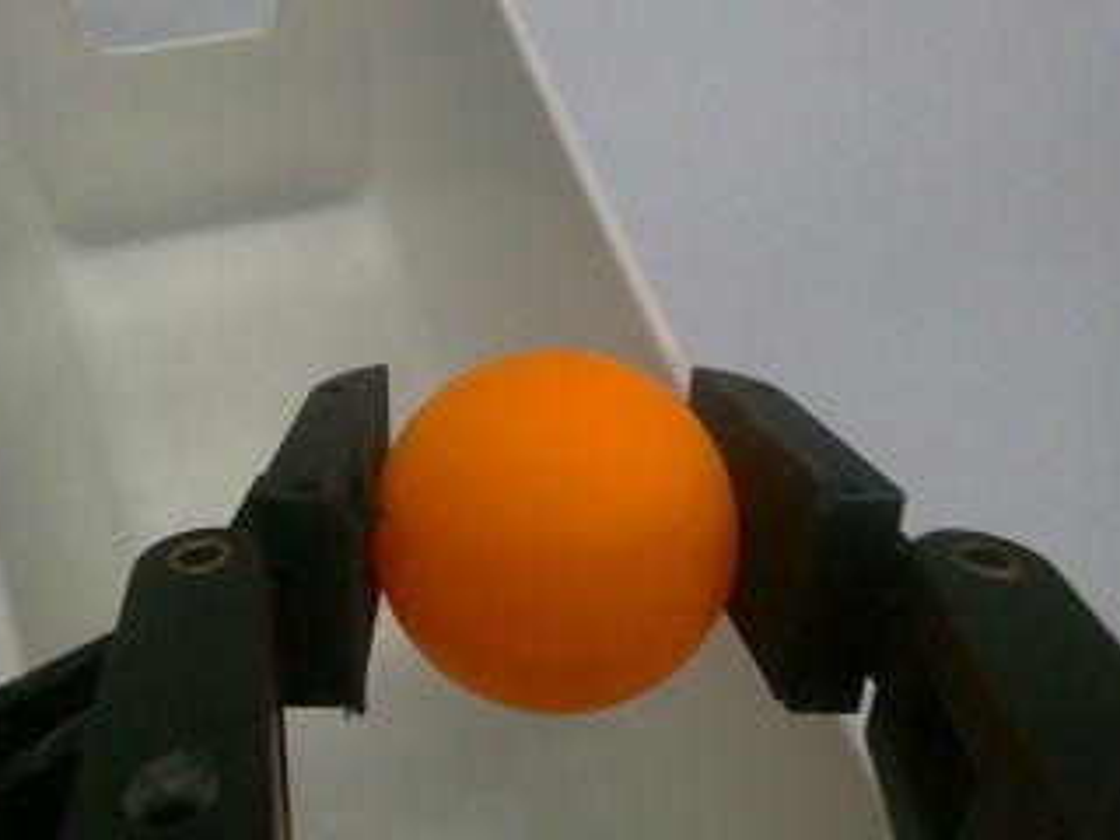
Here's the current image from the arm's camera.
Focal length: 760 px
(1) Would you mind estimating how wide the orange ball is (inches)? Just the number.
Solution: 1.6
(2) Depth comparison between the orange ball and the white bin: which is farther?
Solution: white bin
